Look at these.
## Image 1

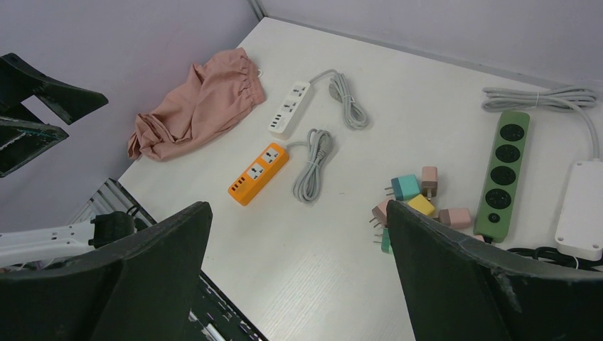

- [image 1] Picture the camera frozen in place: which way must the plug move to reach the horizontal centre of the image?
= left
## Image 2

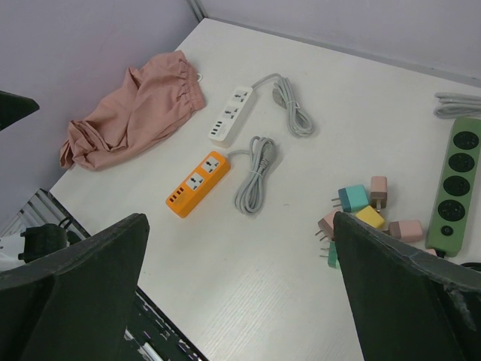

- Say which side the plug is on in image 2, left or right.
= right
